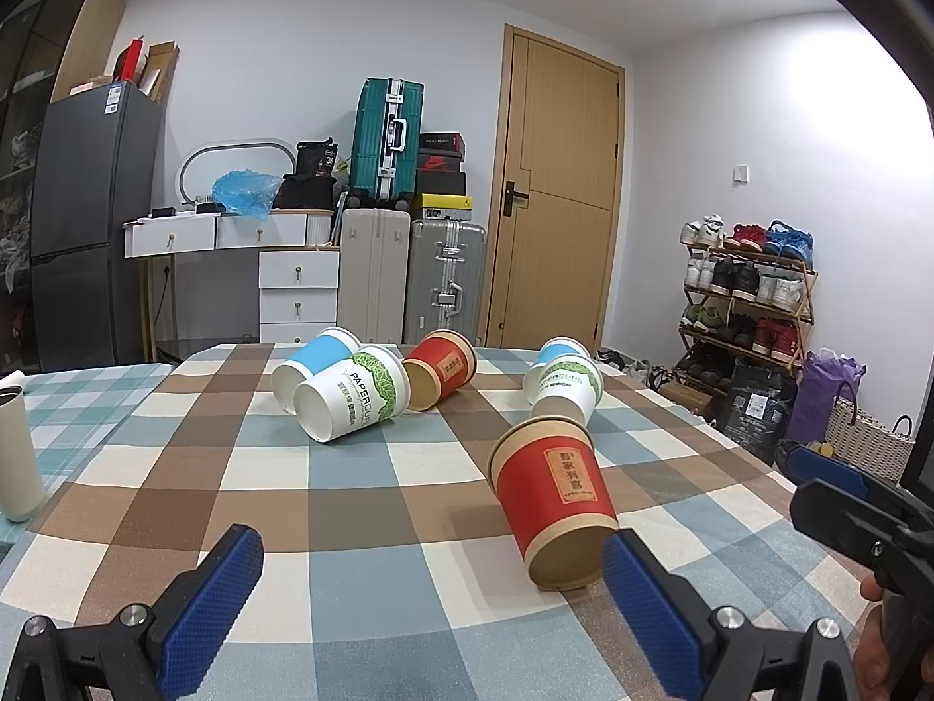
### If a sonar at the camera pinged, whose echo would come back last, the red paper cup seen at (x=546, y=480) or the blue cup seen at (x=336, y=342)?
the blue cup

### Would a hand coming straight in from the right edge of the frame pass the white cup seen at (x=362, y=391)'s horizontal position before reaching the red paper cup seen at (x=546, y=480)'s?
no

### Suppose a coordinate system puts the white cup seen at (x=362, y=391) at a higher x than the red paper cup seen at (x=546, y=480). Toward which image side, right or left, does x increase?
left

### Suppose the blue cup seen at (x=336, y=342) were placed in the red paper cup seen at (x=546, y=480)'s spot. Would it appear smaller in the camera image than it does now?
no

